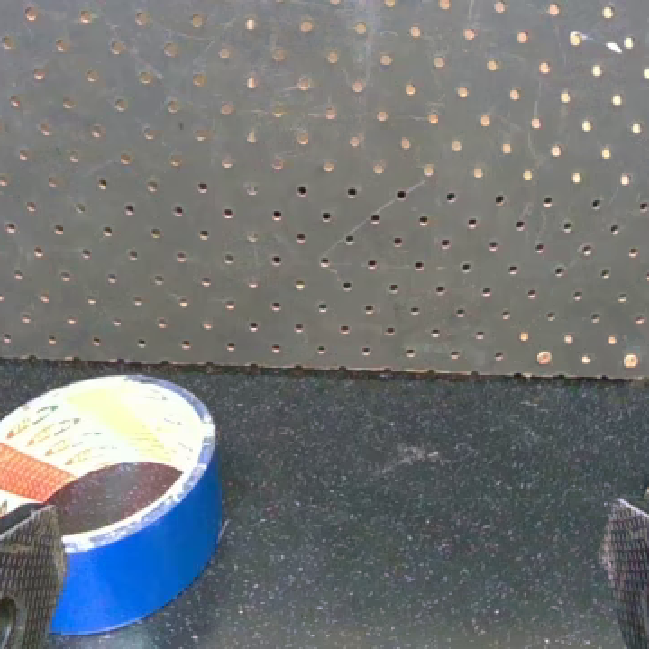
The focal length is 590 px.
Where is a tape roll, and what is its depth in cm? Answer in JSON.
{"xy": [98, 451], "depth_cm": 27.0}
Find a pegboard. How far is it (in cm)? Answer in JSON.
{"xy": [447, 186], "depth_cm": 30.2}
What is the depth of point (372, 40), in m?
0.275
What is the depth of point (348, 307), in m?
0.329
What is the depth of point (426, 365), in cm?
34.3
